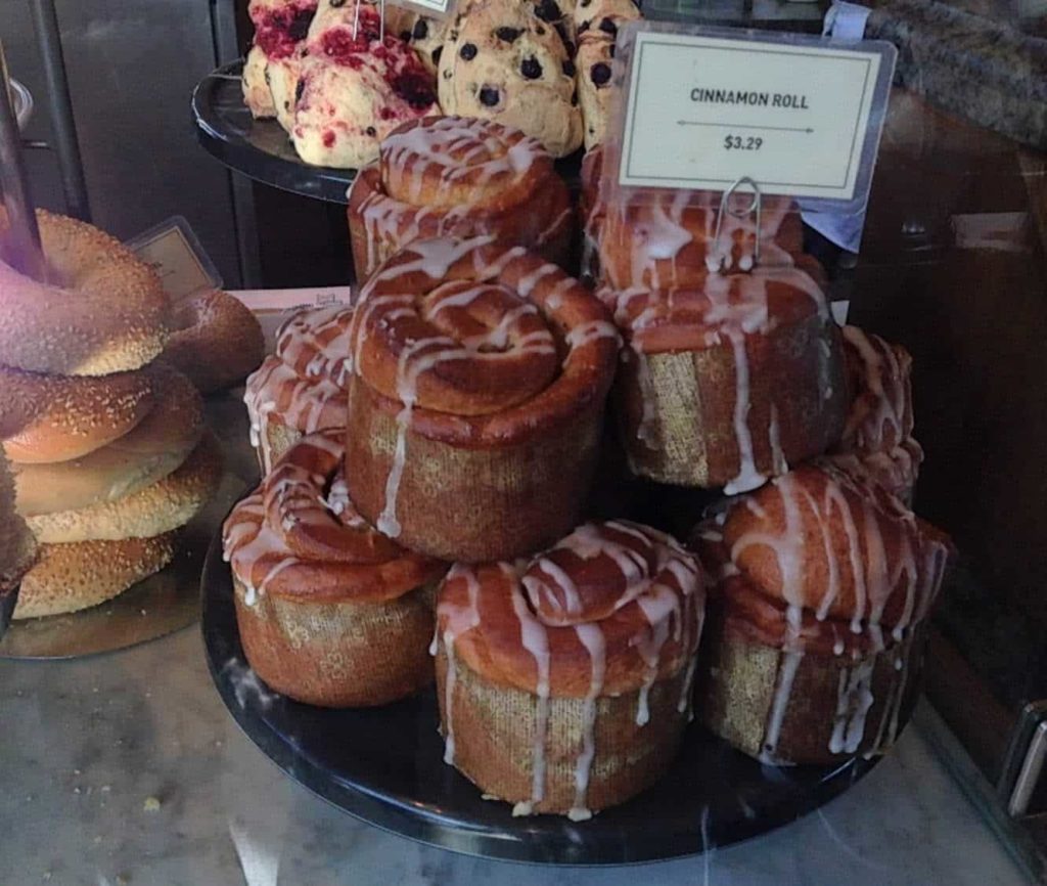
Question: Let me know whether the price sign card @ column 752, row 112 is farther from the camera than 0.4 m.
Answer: yes

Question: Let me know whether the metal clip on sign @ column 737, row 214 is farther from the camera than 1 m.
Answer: no

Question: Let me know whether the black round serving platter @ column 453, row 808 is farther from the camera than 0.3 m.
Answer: yes

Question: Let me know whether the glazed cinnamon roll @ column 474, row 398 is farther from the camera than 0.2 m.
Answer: yes

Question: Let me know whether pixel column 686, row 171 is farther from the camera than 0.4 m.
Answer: yes

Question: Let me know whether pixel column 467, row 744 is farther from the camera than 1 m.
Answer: no

